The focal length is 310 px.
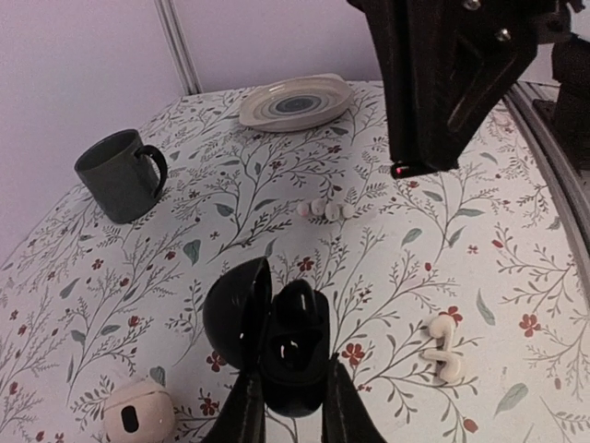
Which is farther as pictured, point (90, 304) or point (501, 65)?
point (90, 304)

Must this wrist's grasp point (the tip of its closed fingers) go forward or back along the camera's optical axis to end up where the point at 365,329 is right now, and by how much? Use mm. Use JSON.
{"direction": "forward", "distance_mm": 110}

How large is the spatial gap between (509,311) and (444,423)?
0.10 meters

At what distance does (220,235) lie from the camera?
0.997ft

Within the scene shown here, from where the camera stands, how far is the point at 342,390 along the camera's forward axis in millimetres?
75

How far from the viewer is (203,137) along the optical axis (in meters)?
0.49

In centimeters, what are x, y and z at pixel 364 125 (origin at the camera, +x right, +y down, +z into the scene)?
(10.1, -12.9, 41.9)

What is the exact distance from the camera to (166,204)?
36.4cm

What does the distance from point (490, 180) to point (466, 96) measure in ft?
0.79

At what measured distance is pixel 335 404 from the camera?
0.234 ft

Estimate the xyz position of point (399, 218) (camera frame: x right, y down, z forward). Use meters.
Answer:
(0.098, 0.001, 0.276)

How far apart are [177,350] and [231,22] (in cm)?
65.0

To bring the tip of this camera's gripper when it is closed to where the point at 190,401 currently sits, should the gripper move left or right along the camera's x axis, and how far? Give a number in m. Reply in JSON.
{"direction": "left", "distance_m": 0.070}

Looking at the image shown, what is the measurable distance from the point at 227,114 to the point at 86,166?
0.28 meters

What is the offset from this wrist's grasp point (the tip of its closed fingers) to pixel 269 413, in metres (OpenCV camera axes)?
(-0.015, 0.071, 0.078)

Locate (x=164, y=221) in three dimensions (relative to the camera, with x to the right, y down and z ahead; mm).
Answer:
(-145, 5, 338)

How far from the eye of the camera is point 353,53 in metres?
0.56

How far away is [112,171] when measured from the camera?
300mm

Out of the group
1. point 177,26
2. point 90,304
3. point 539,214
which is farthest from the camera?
point 177,26

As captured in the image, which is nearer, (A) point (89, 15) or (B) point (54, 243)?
(B) point (54, 243)

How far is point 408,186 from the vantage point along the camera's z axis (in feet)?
1.00

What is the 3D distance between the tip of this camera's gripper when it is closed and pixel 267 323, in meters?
0.02

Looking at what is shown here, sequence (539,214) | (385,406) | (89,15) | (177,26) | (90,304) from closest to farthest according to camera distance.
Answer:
1. (385,406)
2. (539,214)
3. (90,304)
4. (89,15)
5. (177,26)

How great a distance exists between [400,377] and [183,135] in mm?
492

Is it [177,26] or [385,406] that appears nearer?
[385,406]

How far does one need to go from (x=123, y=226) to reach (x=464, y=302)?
1.203 ft

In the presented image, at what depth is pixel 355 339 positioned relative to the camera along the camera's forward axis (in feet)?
0.66
